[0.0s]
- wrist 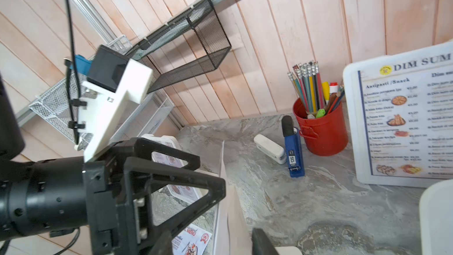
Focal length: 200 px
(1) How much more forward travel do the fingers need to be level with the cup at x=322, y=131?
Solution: 31.4 cm
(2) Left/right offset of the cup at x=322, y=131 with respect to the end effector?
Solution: 23.0 cm to the right
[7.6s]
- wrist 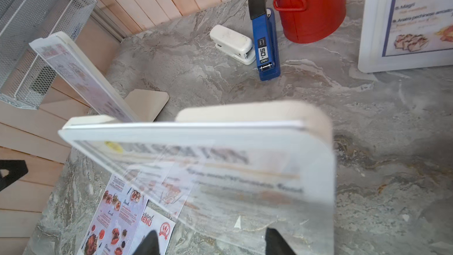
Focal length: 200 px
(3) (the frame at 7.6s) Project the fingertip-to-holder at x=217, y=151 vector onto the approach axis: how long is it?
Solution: 0.5 cm
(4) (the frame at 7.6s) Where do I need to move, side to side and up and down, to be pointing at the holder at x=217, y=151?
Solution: 0.1 cm to the right and 4.5 cm up
